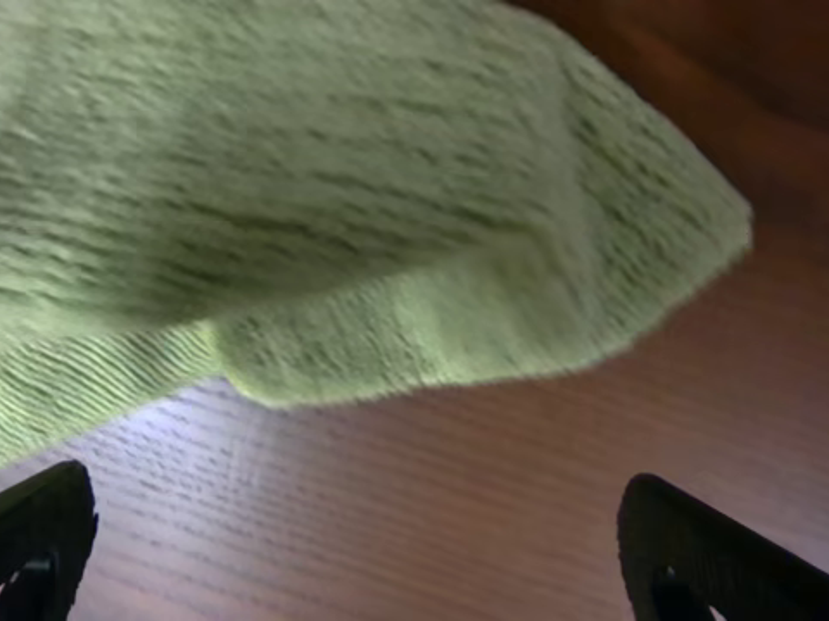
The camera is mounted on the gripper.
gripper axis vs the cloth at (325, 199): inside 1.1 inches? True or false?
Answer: False.
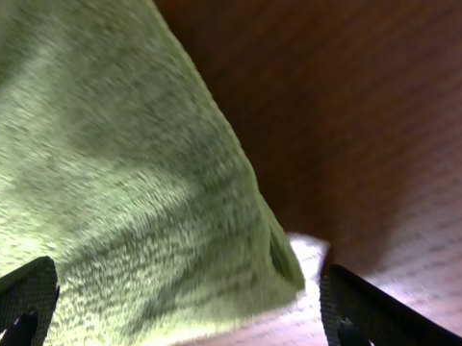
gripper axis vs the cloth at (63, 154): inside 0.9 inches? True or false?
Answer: False.
